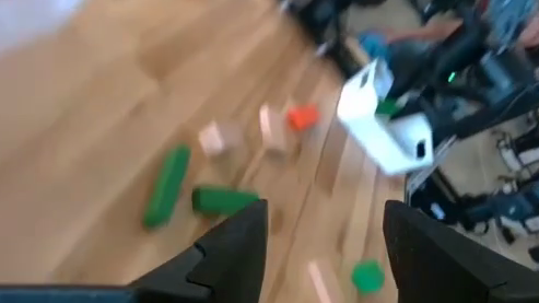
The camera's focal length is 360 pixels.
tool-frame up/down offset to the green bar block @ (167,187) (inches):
down 2.9
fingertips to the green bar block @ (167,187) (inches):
9.2
